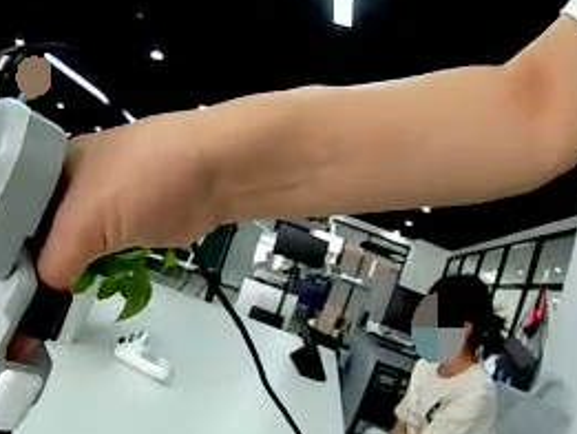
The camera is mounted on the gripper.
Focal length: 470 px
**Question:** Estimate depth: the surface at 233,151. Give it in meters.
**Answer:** 0.180

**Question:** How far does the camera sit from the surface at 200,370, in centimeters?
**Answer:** 81.5

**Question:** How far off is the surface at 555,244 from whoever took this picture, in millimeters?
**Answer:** 3870

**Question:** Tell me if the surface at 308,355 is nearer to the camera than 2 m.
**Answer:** Yes.

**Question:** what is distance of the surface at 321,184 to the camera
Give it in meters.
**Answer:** 0.198

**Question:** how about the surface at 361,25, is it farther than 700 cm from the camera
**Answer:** No.

